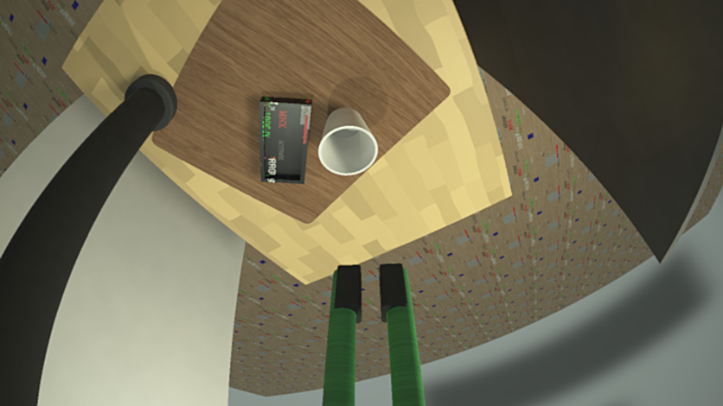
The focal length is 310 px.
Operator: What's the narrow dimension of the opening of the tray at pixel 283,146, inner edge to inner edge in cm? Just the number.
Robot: 6
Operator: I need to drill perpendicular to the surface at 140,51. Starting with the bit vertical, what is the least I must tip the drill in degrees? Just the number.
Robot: 0
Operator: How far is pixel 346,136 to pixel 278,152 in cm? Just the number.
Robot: 11
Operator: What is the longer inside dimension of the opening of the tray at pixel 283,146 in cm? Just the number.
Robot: 13
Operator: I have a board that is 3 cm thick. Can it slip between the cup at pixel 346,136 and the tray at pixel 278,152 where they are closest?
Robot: No.
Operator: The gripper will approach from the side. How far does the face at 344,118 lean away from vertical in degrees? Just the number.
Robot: 9
